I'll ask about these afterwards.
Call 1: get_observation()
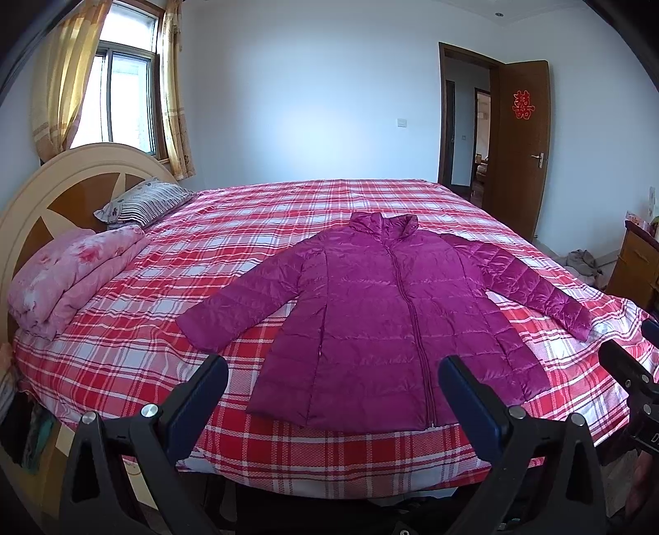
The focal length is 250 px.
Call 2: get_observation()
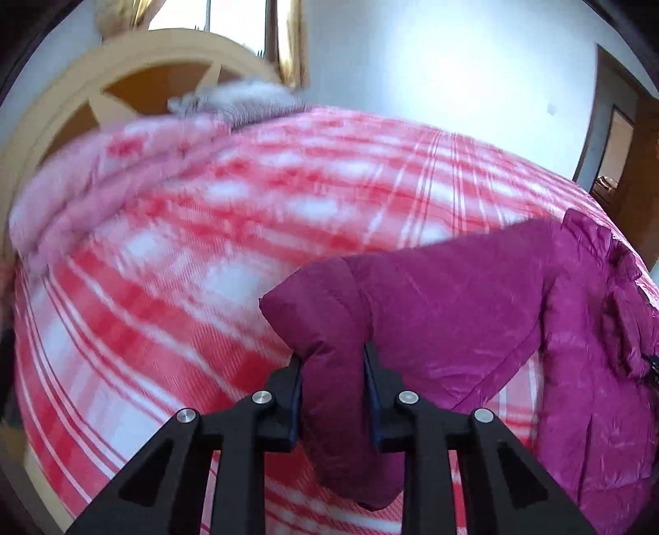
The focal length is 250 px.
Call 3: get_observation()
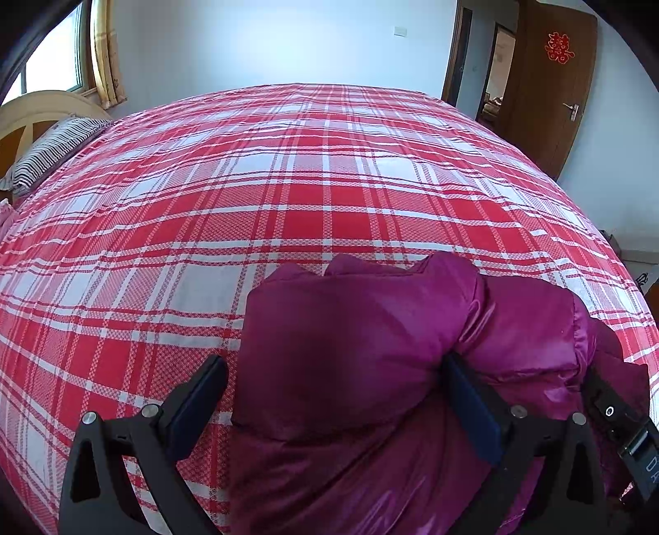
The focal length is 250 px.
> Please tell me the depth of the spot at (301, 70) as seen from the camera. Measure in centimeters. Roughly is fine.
About 116 centimetres
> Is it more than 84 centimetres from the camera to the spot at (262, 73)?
Yes
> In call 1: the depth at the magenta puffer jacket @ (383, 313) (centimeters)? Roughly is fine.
About 40 centimetres
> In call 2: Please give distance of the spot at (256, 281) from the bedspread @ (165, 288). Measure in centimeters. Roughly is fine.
About 10 centimetres
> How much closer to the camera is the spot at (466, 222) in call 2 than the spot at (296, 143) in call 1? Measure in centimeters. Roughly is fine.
173 centimetres
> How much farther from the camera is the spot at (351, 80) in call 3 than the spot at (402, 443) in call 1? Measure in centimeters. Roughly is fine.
97 centimetres
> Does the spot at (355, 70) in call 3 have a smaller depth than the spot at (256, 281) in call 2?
No
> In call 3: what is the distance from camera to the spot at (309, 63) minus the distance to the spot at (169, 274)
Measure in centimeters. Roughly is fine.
About 97 centimetres
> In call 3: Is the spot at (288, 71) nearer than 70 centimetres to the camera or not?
No
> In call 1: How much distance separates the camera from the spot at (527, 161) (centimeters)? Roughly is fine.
About 162 centimetres
